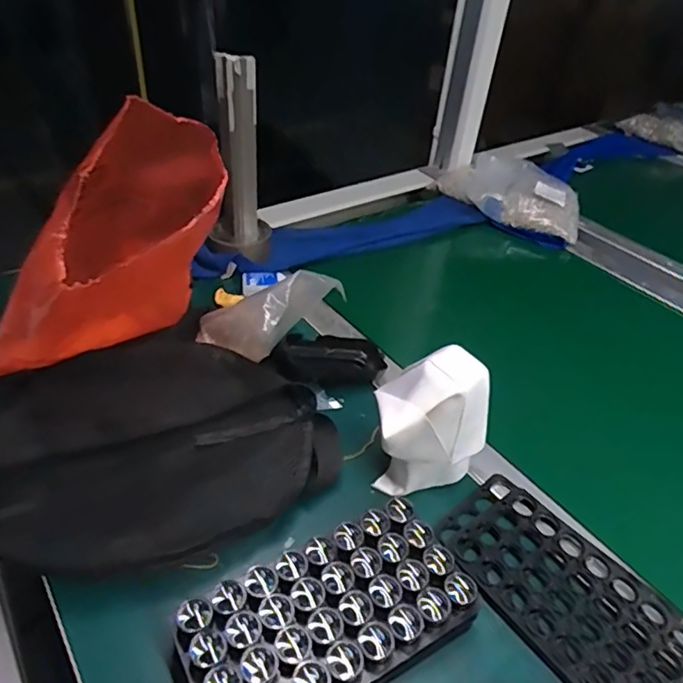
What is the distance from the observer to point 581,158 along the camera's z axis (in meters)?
1.103

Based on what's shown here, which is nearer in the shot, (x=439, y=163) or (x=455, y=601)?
(x=455, y=601)

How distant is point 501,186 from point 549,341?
27.4 cm

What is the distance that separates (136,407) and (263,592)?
0.664ft

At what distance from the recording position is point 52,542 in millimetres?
405

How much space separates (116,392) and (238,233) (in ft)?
1.038

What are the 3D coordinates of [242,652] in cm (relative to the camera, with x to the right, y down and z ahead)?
(-6.2, 19.3, 33.0)

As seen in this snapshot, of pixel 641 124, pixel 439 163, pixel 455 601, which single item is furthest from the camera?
pixel 641 124

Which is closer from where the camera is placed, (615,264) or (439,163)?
(615,264)

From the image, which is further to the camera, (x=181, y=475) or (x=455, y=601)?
(x=181, y=475)

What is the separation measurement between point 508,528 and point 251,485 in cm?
21.9

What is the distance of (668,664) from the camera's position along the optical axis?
381 mm

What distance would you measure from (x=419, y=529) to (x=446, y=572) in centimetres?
3.6

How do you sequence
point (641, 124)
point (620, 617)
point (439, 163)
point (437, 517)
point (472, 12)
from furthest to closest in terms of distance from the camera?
point (641, 124) → point (439, 163) → point (472, 12) → point (437, 517) → point (620, 617)

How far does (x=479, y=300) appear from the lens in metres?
0.985

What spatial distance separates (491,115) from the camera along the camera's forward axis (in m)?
2.374

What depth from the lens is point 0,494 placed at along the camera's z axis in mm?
426

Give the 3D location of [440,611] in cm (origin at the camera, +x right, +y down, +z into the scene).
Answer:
(6.6, 18.0, 35.8)

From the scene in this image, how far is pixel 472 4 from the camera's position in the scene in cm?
91.3

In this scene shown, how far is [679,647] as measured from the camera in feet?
1.278

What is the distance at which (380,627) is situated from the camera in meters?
0.349

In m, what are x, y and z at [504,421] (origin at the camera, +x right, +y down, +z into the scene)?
(0.311, 0.154, 1.044)

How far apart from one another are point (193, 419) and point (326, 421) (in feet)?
0.398
